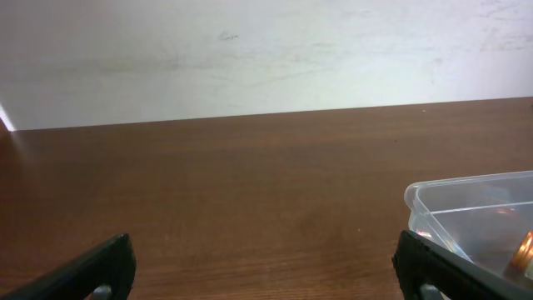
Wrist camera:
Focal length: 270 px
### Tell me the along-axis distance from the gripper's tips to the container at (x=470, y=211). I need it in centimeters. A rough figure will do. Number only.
14

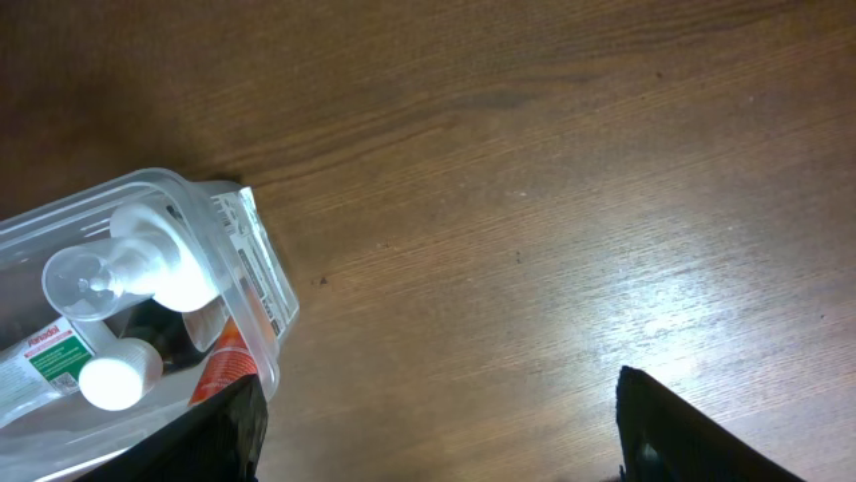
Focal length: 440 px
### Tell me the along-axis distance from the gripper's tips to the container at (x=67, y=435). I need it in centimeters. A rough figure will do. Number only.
15

